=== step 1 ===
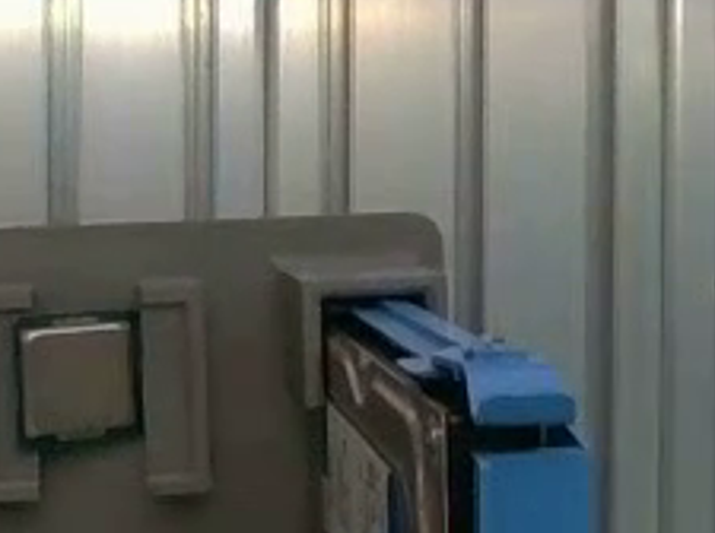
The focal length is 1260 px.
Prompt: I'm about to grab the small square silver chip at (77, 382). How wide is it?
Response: The small square silver chip at (77, 382): about 3.2 cm.

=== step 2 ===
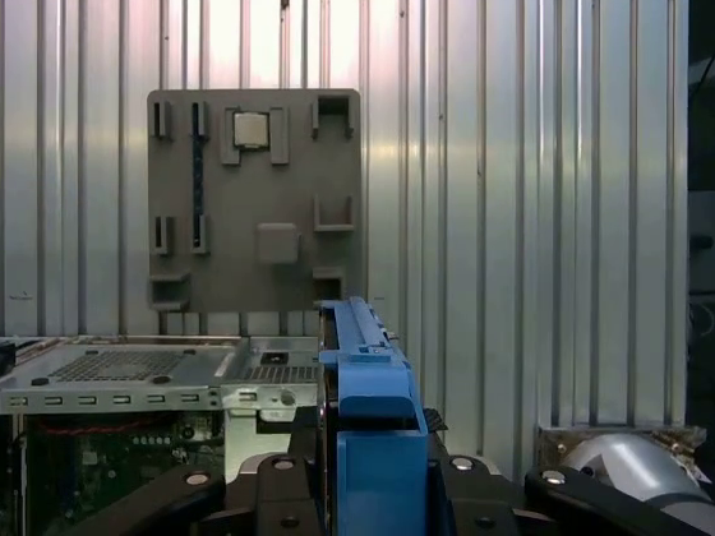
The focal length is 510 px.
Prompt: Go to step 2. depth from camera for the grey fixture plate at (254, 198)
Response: I'd say 49.4 cm.

